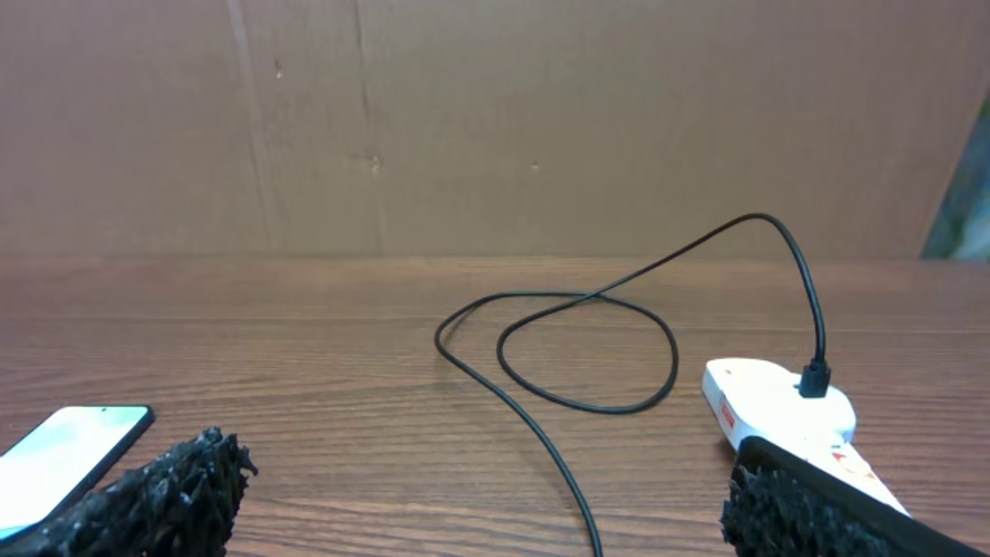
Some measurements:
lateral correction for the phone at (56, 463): left
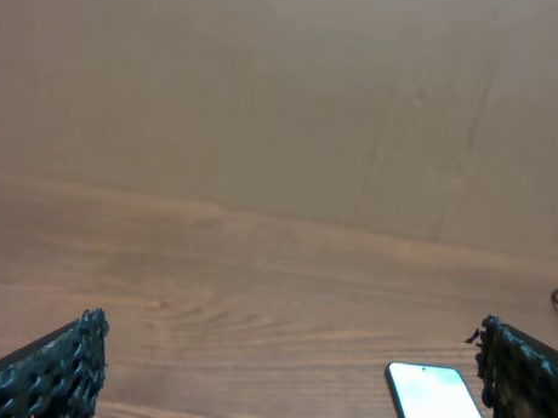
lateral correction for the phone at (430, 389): right
